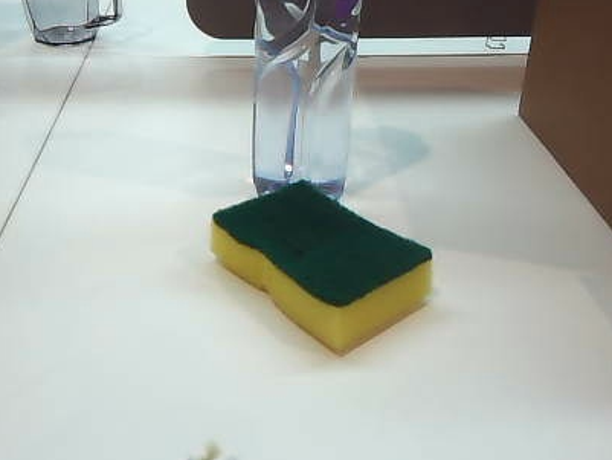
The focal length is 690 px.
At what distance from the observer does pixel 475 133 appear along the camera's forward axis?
55.6 centimetres

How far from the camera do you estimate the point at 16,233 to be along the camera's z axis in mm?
409

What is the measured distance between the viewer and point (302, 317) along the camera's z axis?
0.341 meters

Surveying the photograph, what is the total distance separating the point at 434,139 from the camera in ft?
1.778

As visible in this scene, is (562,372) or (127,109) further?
(127,109)

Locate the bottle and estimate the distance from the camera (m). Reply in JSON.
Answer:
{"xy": [306, 17], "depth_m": 0.382}

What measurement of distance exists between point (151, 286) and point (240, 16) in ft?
1.217

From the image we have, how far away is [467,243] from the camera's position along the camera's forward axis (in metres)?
0.420

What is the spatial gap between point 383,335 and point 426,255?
0.046 m

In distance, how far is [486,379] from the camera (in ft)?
1.066

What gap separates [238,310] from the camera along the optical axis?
0.358 meters

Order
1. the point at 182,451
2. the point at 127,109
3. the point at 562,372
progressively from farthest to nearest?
1. the point at 127,109
2. the point at 562,372
3. the point at 182,451

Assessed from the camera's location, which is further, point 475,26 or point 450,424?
point 475,26

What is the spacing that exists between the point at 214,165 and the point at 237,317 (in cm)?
16.9

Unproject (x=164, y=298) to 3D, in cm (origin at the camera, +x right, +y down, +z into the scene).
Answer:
(-7.5, 3.6, 36.3)

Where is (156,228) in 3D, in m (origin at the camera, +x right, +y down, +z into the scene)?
(-0.091, -0.001, 0.419)

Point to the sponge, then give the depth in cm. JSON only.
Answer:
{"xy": [324, 262], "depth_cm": 34.7}

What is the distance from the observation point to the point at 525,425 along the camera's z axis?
303 mm

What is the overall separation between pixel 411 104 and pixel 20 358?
0.397 meters
